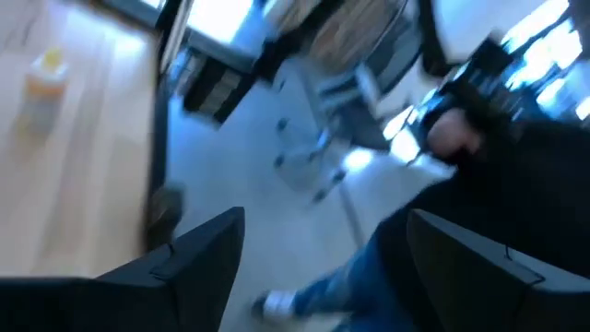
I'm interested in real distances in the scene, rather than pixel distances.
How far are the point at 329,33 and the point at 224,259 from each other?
3.908m

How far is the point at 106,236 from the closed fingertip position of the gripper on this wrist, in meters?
0.347

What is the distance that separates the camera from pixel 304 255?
1.720 metres

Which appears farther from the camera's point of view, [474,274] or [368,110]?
[368,110]

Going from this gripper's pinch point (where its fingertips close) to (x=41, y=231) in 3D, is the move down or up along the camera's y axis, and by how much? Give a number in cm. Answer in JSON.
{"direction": "down", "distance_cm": 4.7}

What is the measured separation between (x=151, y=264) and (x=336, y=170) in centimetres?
234.8

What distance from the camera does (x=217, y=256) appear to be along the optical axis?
0.080 meters

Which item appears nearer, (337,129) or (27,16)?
(27,16)

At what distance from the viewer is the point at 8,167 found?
0.328 meters

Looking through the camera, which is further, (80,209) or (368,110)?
(368,110)

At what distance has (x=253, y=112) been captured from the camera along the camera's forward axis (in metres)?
2.202

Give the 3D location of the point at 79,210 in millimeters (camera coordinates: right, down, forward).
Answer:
(-258, 49, 350)

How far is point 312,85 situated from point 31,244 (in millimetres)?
3100

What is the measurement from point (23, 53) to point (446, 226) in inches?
22.16

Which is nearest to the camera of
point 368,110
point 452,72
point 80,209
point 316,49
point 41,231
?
point 41,231

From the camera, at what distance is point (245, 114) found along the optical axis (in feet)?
6.919

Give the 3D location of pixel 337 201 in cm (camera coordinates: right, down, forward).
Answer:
(30.4, 24.5, 226.4)

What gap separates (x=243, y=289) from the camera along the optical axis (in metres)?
1.356

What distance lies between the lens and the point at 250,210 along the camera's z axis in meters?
1.640

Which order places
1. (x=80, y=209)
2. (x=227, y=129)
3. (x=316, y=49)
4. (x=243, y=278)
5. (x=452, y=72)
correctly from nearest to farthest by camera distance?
(x=80, y=209), (x=452, y=72), (x=243, y=278), (x=227, y=129), (x=316, y=49)

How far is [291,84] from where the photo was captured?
2884 millimetres

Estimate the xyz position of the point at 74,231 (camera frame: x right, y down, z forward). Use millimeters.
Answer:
(-254, 70, 335)

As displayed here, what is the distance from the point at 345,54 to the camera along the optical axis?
12.508 feet

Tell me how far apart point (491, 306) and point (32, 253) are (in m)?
0.395

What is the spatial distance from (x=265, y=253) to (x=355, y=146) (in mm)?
798

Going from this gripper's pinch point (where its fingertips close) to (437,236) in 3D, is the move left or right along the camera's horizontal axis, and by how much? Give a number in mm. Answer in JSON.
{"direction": "right", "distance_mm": 30}

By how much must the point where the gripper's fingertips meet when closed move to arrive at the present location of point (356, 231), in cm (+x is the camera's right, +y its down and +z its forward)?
(42.4, 43.9, 210.0)
